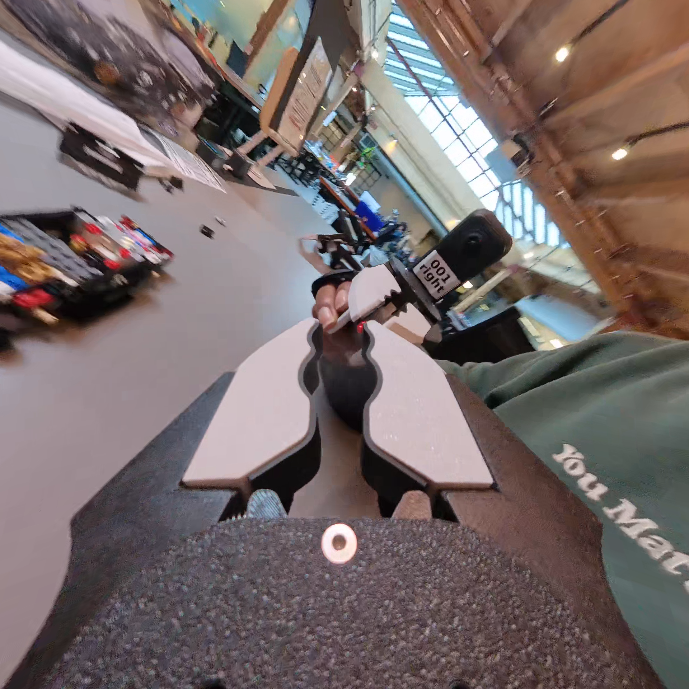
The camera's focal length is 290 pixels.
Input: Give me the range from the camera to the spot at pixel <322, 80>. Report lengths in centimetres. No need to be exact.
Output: approximately 104 cm
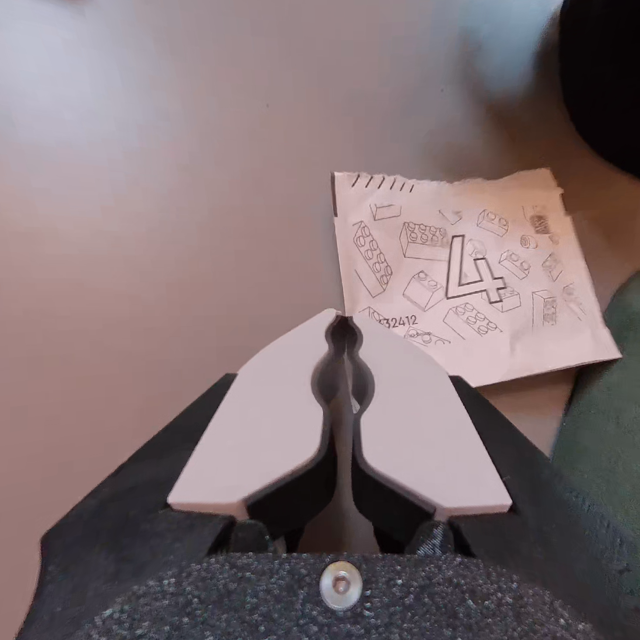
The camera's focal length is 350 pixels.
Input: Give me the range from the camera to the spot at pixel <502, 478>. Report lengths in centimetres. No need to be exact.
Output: approximately 6 cm
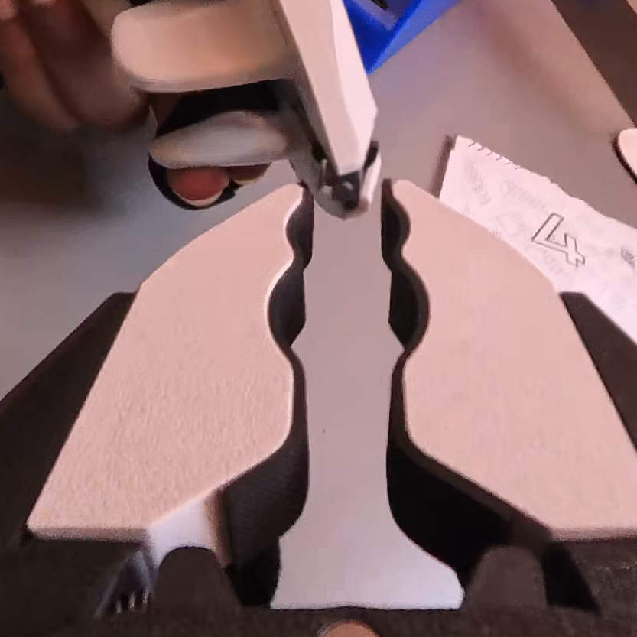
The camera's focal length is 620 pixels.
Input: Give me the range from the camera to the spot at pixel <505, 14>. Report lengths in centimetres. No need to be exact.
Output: approximately 44 cm
